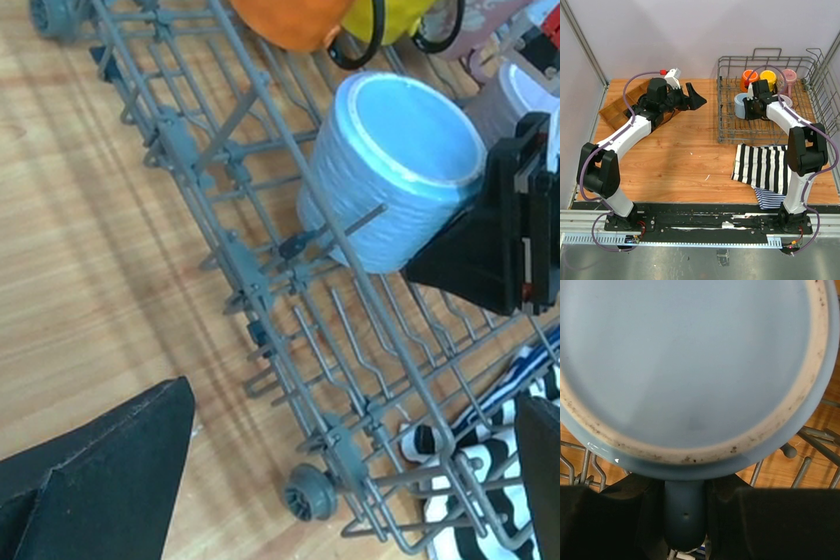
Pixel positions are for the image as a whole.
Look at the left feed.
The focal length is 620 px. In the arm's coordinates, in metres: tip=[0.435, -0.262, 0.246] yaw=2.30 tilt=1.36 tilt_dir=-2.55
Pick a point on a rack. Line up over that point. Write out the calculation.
Rack: pixel (235, 255)
Spot straight below the gripper: (118, 512)
Offset right in the picture ~ 0.015 m
Offset up in the picture ~ 0.118 m
Picture right, in the arm's axes = (cos(yaw), sin(yaw)) = (cos(2.30), sin(2.30)) = (-0.666, 0.746)
Picture up, in the arm's axes = (-sin(yaw), cos(yaw)) = (-0.746, -0.666)
Move = offset right * picture right + offset up * picture up = 0.015 * (-0.666, 0.746) + 0.118 * (-0.746, -0.666) = (-0.098, -0.067) m
New position = tip + move = (0.435, -0.262) + (-0.098, -0.067) = (0.337, -0.329) m
Distance to move = sqrt((-0.098)**2 + (-0.067)**2) = 0.119 m
Already lined up (within 0.02 m)? 0.119 >= 0.02, so no
